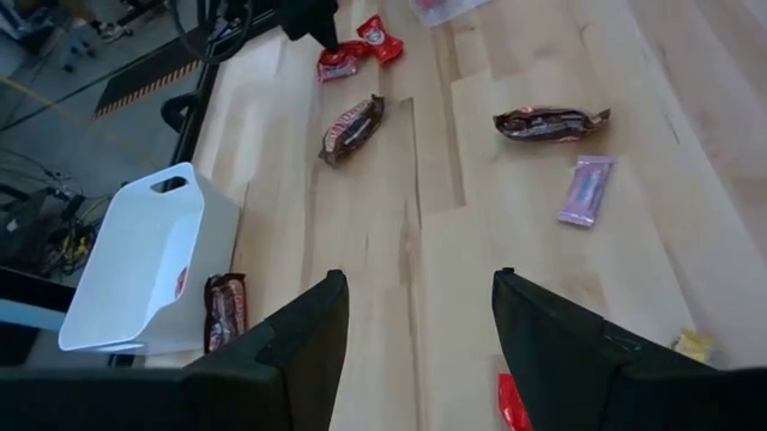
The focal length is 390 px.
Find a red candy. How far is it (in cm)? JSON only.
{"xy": [387, 47], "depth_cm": 47.4}
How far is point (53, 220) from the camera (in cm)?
279.6
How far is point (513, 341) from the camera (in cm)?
9.1
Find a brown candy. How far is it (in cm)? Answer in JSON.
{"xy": [560, 125], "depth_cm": 31.6}
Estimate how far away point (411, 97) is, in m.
0.435
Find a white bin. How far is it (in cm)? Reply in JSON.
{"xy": [163, 246], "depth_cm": 50.2}
